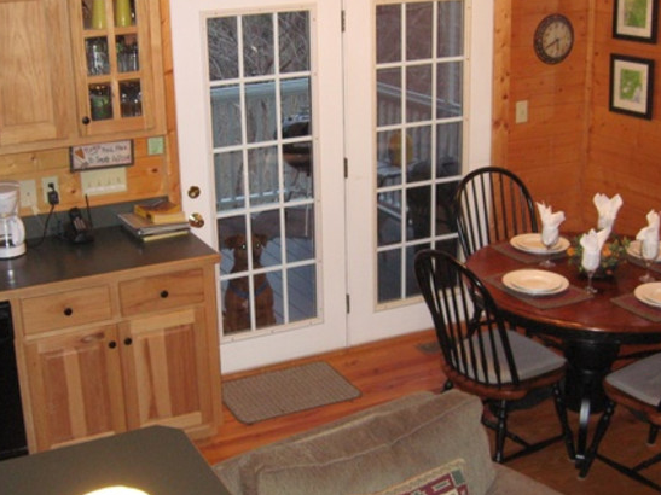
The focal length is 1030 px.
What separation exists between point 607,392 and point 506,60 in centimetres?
199

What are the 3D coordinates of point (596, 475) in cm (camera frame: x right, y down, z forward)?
(106, 91, 420)

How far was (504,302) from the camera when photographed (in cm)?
403

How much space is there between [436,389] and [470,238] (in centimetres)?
79

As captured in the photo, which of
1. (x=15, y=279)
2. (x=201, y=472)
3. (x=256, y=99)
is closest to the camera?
(x=201, y=472)

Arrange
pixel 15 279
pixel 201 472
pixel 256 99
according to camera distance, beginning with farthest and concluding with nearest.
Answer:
pixel 256 99, pixel 15 279, pixel 201 472

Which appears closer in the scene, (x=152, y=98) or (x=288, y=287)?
(x=152, y=98)

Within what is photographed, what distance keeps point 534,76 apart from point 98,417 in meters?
2.88

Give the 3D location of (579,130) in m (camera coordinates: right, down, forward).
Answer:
(1.36, -0.64, 5.67)

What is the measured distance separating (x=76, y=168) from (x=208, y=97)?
695mm

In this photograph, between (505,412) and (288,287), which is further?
(288,287)

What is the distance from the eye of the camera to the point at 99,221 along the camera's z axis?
4.54 m

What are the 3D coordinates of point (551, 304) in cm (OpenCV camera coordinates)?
(84, 22, 398)

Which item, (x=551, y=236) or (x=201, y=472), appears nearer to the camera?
(x=201, y=472)

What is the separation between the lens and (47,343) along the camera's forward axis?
3.93 meters

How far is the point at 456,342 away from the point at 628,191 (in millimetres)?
1842

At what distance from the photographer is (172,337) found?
13.7 feet

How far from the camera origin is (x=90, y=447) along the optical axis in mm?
2375

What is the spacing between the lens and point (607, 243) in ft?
15.0

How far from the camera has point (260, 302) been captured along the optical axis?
16.7 ft

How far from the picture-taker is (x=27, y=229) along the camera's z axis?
437 centimetres

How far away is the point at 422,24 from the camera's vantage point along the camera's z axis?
5.08 metres

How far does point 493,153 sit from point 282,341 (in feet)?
4.85
